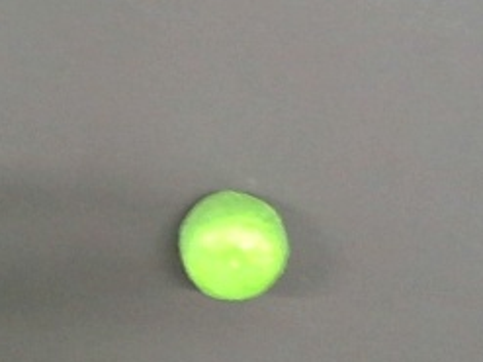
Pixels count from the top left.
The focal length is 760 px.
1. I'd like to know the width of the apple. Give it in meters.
0.075
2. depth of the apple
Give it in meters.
0.504
